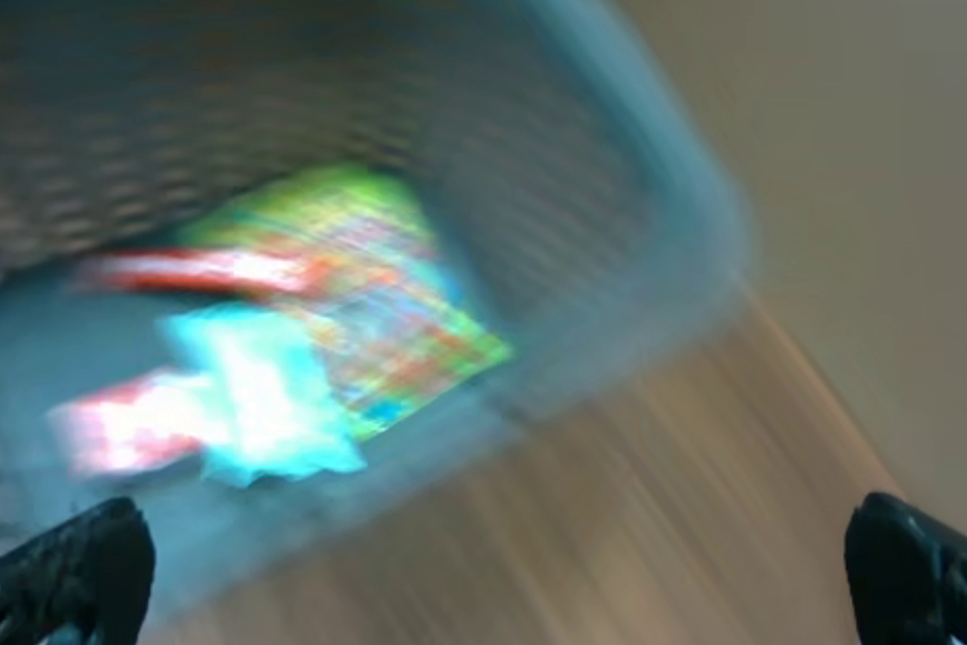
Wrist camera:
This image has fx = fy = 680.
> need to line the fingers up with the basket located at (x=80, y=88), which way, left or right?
left
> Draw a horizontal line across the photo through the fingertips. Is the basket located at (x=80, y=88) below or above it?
above
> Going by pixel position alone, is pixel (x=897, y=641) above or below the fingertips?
below
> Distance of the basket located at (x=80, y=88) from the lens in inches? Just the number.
14.6
